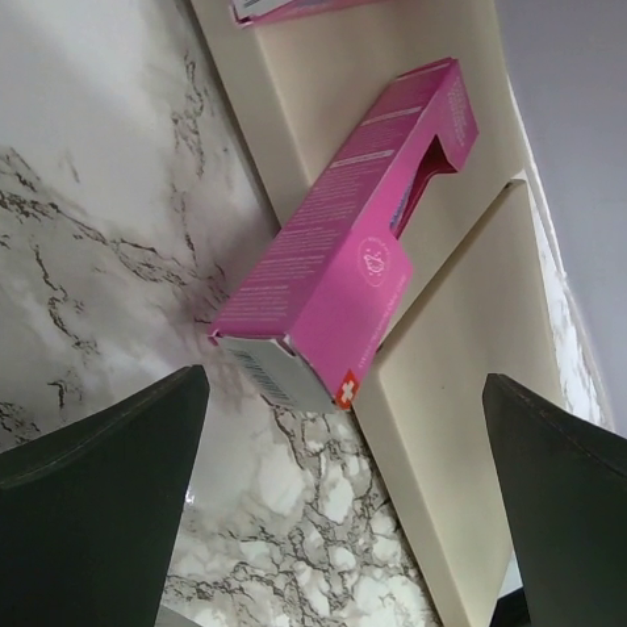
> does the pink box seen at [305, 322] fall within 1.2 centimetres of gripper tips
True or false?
False.
